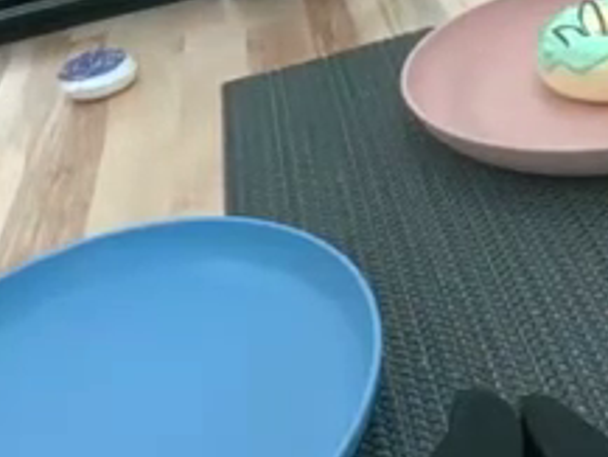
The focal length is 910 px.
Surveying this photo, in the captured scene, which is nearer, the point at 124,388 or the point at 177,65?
the point at 124,388

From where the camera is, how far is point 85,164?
52.5 centimetres

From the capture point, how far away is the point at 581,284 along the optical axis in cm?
33.2

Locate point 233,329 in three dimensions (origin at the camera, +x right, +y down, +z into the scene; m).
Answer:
(-0.025, 0.038, 0.350)

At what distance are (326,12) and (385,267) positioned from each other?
1.066 ft

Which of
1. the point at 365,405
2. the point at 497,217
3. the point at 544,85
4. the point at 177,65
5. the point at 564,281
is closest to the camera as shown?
the point at 365,405

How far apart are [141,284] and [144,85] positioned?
259 millimetres

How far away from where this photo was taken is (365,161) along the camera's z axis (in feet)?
1.485

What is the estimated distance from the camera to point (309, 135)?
1.611 feet

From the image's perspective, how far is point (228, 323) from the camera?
0.354m

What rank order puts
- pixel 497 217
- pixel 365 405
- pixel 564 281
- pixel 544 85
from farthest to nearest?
pixel 544 85, pixel 497 217, pixel 564 281, pixel 365 405

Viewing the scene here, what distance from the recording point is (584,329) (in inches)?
12.24

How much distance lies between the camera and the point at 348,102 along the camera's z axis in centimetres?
51.4

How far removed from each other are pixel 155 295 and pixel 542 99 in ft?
0.706

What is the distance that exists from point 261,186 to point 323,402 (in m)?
0.175

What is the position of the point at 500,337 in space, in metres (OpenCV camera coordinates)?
(0.070, 0.039, 0.319)

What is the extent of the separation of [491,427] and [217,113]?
18.36 inches

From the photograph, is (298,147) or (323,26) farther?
(323,26)

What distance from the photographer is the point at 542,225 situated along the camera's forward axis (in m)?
0.370

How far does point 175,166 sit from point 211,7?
263mm

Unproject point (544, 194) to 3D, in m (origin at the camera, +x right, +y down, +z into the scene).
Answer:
(0.105, -0.015, 0.390)

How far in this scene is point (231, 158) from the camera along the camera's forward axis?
49.0 cm
